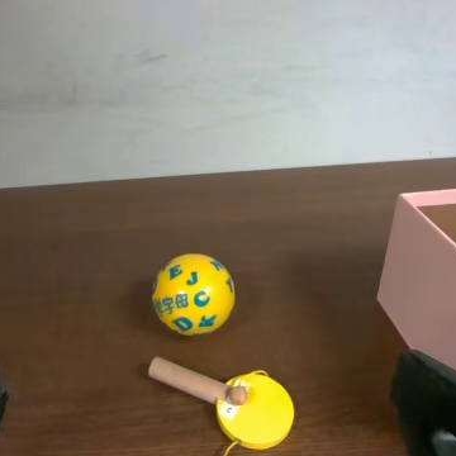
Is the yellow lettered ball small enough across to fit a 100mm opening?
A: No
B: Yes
B
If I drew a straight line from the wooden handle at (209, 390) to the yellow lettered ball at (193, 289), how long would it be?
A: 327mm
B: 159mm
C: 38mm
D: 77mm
D
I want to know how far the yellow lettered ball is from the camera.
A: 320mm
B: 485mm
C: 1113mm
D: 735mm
A
